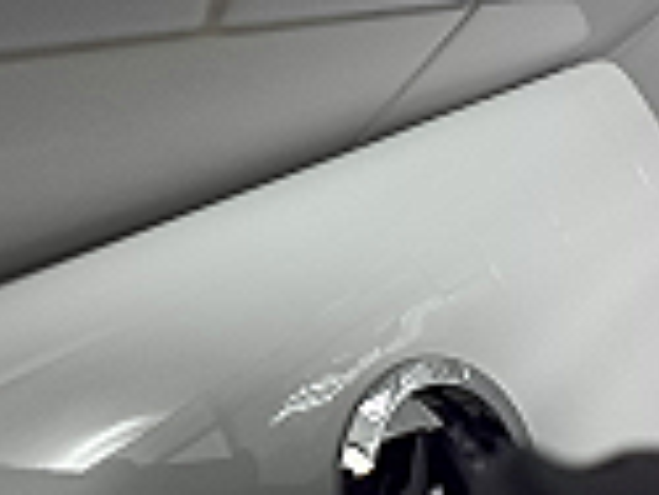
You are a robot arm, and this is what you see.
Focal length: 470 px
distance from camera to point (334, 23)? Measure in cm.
9.5
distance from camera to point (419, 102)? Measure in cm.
16.3
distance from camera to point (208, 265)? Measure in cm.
11.2
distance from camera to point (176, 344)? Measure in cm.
10.3
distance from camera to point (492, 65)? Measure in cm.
17.3
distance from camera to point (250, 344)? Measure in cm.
10.9
